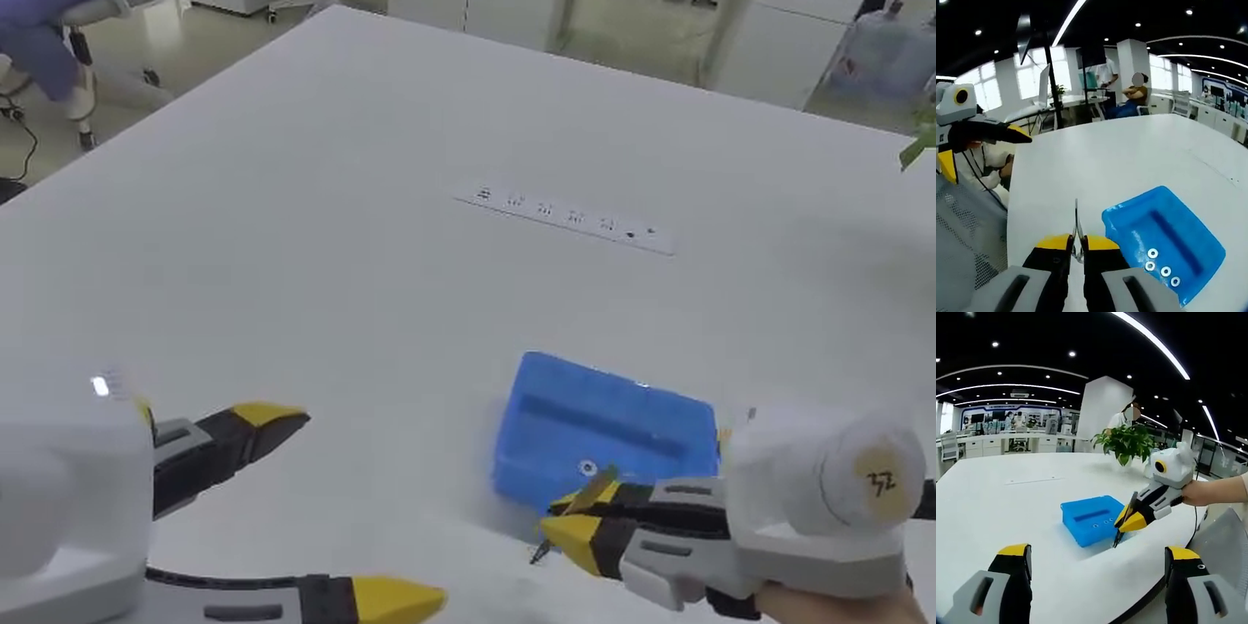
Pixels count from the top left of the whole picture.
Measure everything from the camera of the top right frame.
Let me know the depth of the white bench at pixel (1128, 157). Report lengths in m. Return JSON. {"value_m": 0.406}
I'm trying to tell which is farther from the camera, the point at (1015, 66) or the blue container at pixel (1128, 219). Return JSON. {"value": "point at (1015, 66)"}
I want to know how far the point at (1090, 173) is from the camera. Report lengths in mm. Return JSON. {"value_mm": 347}
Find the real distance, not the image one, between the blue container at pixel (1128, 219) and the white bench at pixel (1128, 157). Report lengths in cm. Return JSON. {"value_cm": 22.8}
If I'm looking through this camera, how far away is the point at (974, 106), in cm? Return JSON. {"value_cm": 16.5}
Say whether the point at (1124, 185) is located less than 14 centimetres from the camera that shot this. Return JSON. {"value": false}
